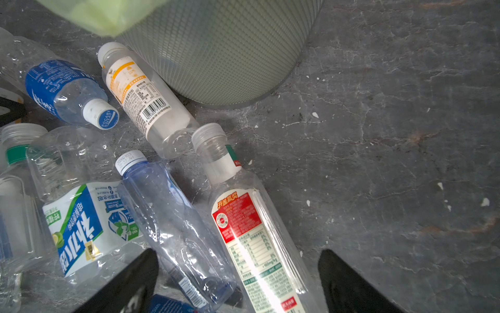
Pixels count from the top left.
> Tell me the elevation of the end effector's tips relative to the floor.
I'd estimate 0.129 metres.
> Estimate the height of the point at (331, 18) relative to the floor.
It's 0.000 metres up.
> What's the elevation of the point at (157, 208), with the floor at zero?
It's 0.053 metres up.
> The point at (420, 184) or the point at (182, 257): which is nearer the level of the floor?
It's the point at (420, 184).
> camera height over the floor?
The camera is at 0.228 metres.
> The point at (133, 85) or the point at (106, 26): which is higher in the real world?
The point at (106, 26) is higher.
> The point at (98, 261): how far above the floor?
It's 0.061 metres up.
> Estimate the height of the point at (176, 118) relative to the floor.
It's 0.051 metres up.
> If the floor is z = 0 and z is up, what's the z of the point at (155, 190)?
It's 0.048 metres up.
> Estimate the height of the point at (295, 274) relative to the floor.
It's 0.066 metres up.
